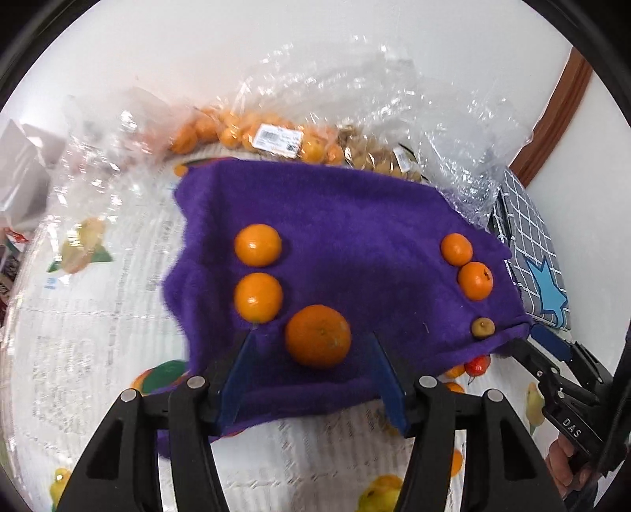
Let's figure out how wide the large round orange at x=316, y=333 is.
=> 4.1 centimetres.
Between the large round orange at x=316, y=333 and the purple fleece towel at x=362, y=237, how far is it?
=> 12.9 centimetres.
Which one is less deep in the scene, the purple fleece towel or the large round orange at x=316, y=333?
=> The large round orange.
